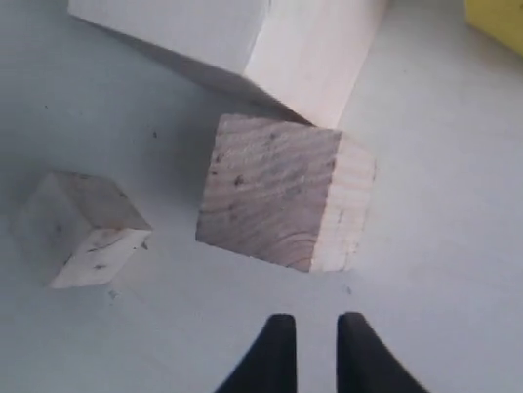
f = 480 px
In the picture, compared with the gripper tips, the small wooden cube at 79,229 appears higher.
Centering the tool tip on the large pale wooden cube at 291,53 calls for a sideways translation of 0.7 centimetres to the left.
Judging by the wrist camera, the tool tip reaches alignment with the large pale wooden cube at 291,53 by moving up.
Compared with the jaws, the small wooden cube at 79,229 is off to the left.
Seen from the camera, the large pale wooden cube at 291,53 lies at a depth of 15.6 centimetres.
